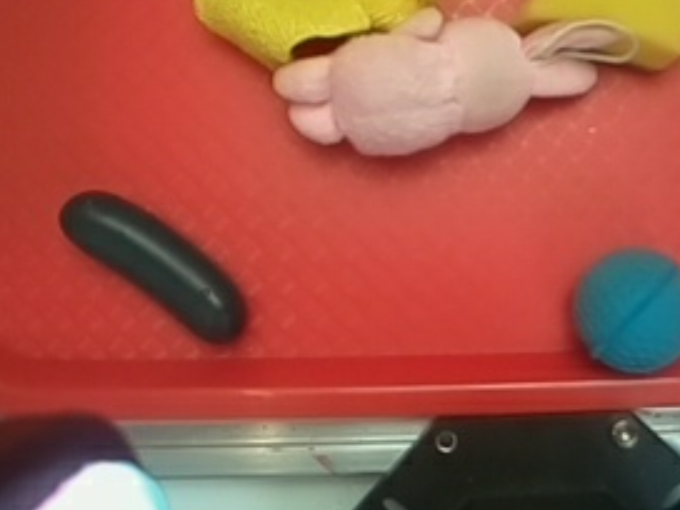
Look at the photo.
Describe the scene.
A red tray holds a pink plush toy with long ears, a dark green elongated object, a blue ball and some yellow items at the top edge. The plush lies on its side near the yellow items, while the green object is on the left and the ball is on the right. Below the tray are a metal rail and dark gripper parts.
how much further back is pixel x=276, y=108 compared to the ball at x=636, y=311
4.4 centimetres
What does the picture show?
It shows a red tray with a pink plush toy, a dark green elongated object, a blue ball and yellow items, seen from a gripper's camera.
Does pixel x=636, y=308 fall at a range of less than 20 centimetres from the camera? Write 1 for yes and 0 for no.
0
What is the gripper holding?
The gripper doesn't appear to be holding anything.
